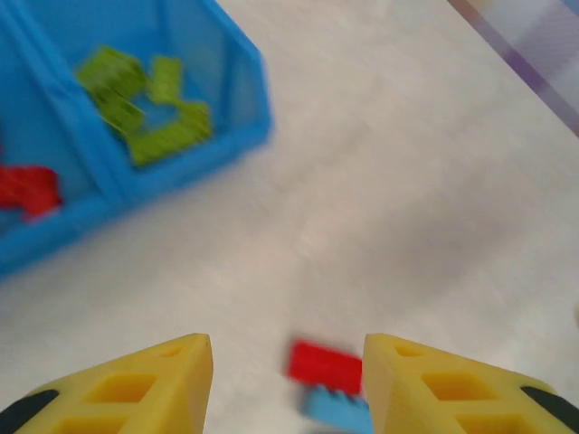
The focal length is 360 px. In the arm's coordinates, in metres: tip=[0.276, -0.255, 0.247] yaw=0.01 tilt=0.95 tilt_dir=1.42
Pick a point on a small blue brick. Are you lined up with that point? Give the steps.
Small blue brick: pixel (345, 411)
Going straight down, the gripper lands at: (224, 387)
Gap right in the image ≈ 0.092 m
Gap up in the image ≈ -0.018 m
Image right, in the arm's axes = (cos(yaw), sin(yaw)) = (cos(0.01), sin(0.01)) = (1.000, 0.010)
Image up, in the arm's axes = (-sin(yaw), cos(yaw)) = (-0.010, 1.000)
Move = gap right × image right + gap up × image up = 0.092 × (1.000, 0.010) + (-0.018) × (-0.010, 1.000) = (0.092, -0.017) m
Goal = tip + move = (0.276, -0.255) + (0.092, -0.017) = (0.368, -0.272) m
Distance to move = √(0.092² + (-0.017)²) = 0.094 m
Lined up (within 0.02 m)? 0.094 ≥ 0.02, so no
